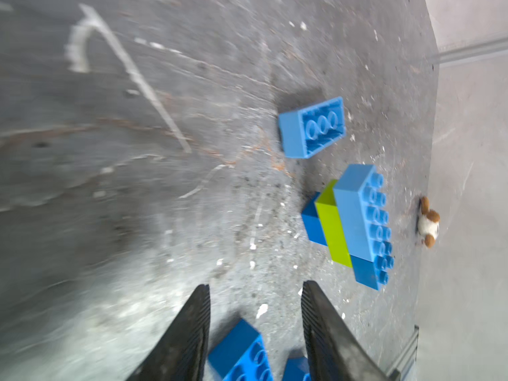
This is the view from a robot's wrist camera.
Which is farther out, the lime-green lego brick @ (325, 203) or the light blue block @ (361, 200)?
The lime-green lego brick
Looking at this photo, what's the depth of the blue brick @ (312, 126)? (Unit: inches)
About 6.7 in
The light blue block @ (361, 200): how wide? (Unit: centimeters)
About 2.8 cm
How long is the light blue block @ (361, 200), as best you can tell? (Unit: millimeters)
About 70 mm
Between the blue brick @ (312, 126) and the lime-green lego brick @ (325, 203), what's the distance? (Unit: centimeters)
About 5.6 cm
